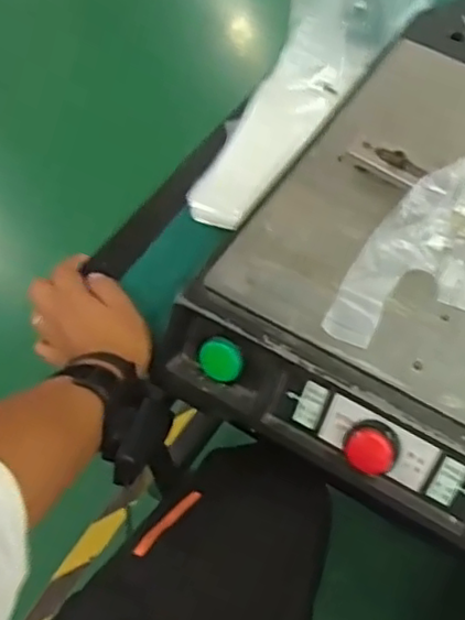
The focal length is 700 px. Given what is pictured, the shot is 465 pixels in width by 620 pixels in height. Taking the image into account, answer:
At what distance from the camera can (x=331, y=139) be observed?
63.9 cm

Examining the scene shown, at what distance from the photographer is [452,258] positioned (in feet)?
1.751

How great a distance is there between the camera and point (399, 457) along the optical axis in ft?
1.692

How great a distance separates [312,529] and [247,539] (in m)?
0.064

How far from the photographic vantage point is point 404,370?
0.513m

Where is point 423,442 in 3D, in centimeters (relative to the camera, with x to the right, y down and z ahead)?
(14.3, 9.9, 50.5)

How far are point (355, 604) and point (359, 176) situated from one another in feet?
2.370

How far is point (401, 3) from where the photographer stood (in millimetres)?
773

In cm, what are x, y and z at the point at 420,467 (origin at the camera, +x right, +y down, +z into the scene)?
(14.2, 11.9, 51.0)

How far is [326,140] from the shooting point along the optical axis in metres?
0.639

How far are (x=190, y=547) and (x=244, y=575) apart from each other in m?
0.056

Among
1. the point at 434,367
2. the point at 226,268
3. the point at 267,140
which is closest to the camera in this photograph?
the point at 434,367

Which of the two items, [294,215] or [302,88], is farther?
[302,88]

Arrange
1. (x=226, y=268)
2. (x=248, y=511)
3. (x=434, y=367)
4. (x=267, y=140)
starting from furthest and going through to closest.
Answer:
(x=267, y=140) > (x=248, y=511) > (x=226, y=268) > (x=434, y=367)

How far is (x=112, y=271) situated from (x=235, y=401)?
0.582ft

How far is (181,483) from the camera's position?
25.00 inches

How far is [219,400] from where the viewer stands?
1.917ft

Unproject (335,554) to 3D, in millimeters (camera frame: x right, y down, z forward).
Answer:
(162, 384, 1061)

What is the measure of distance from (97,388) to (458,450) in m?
0.272

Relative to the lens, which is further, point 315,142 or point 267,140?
point 267,140

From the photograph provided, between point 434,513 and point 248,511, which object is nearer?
point 434,513

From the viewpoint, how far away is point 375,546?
1058mm

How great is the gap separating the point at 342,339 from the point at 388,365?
4.0cm
